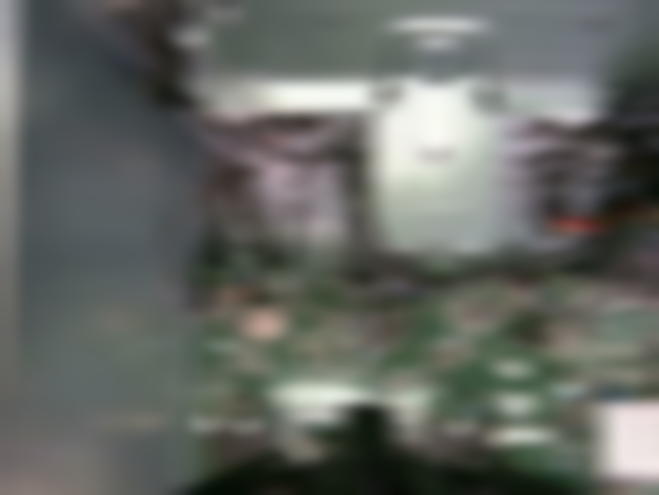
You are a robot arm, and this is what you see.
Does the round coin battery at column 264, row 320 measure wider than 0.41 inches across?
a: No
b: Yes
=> b: Yes
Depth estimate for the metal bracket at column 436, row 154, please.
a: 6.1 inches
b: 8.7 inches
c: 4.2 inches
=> a: 6.1 inches
